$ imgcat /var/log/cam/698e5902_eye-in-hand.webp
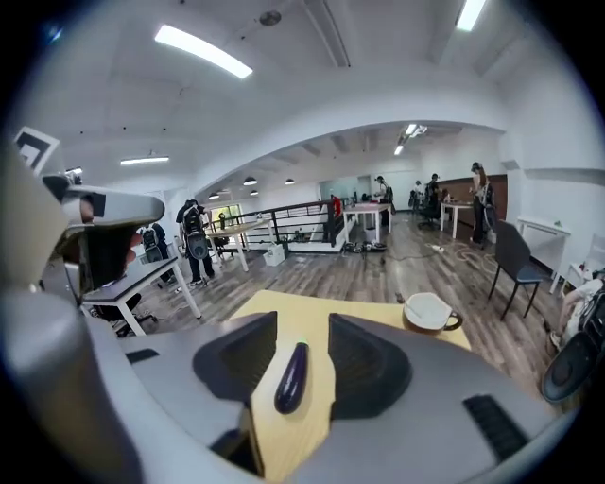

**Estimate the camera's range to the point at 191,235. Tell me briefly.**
The point at 191,235 sits about 2.14 metres away.

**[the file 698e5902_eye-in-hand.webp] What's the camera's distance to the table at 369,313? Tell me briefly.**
0.35 metres from the camera.

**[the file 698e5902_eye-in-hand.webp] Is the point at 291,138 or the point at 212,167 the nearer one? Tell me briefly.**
The point at 291,138 is in front.

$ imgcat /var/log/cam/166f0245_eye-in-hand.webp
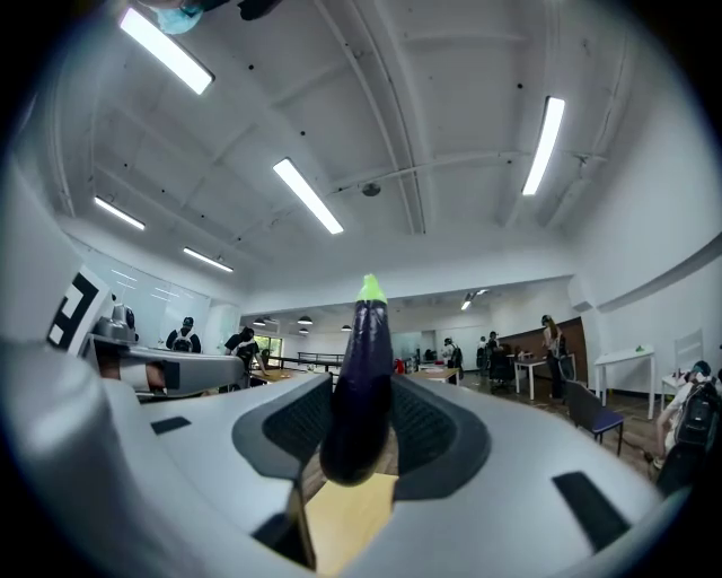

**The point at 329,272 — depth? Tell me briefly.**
The point at 329,272 sits about 4.03 metres away.

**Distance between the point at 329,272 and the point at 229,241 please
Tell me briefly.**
They're about 3.15 metres apart.

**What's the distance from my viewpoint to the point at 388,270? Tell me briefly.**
Its depth is about 3.46 metres.

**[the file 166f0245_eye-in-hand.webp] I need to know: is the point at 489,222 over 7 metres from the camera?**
no

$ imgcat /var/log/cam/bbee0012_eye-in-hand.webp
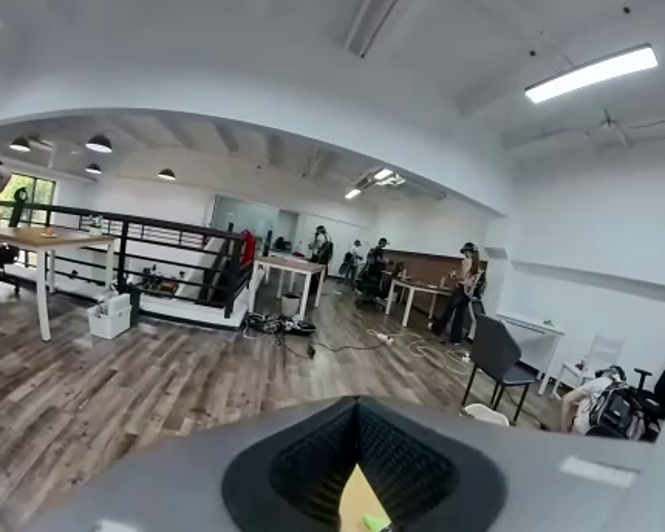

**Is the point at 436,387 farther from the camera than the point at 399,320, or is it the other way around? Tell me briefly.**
The point at 399,320 is farther.

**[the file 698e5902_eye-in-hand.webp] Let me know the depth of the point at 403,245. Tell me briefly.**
Estimated at 2.63 metres.

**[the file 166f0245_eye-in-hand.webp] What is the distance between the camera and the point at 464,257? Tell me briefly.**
It's about 2.94 metres away.

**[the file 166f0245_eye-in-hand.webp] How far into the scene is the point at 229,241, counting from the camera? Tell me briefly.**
4.00 metres.

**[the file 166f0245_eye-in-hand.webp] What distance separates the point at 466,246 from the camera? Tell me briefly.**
Around 2.98 metres.

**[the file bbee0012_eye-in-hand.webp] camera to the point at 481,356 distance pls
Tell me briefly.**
Looks like 1.55 metres.

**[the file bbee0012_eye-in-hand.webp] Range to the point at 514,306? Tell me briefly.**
Roughly 3.07 metres.

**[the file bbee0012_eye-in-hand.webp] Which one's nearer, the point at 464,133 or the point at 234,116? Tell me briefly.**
That would be the point at 234,116.

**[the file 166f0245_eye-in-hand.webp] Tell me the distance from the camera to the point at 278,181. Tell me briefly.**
2.54 metres or so.

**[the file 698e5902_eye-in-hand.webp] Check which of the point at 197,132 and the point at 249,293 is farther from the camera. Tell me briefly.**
The farther one is the point at 197,132.

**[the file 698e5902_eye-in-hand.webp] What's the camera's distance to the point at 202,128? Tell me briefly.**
Depth: 2.99 metres.

